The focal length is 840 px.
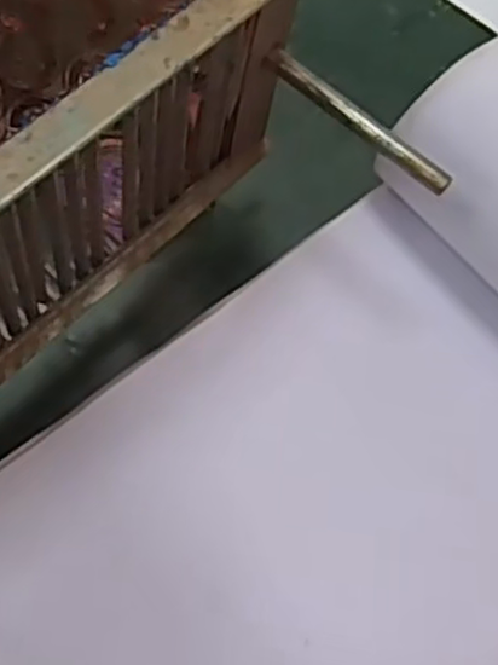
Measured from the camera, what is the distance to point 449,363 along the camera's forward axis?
1.692ft

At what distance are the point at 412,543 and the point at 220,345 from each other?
15.2 cm

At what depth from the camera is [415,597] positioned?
481 millimetres

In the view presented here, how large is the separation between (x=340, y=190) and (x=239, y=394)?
0.21 meters

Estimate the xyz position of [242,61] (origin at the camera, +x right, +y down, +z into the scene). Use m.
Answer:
(-0.004, -0.150, 0.450)

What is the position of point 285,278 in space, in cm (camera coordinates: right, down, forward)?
(2.2, -3.5, 52.9)

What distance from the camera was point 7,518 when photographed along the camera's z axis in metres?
0.48

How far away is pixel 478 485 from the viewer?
49.7cm

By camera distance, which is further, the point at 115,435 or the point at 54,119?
the point at 115,435

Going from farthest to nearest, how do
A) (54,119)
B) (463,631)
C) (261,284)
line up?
(261,284)
(463,631)
(54,119)

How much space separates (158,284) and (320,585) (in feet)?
0.72

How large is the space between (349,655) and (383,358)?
16.1 centimetres

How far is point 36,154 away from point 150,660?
28.5 cm

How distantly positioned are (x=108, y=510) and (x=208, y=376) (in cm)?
9.4

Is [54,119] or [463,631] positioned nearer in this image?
[54,119]

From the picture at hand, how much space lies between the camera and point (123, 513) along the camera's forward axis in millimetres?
487

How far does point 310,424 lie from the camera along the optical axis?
0.51m

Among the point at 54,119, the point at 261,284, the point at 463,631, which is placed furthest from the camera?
the point at 261,284

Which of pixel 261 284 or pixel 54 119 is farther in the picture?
pixel 261 284

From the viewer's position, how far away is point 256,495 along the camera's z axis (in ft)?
1.62

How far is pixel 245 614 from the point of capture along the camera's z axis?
18.88 inches

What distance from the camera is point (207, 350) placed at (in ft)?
1.67

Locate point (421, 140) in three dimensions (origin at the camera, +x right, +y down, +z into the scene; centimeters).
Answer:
(10.2, -11.5, 50.2)
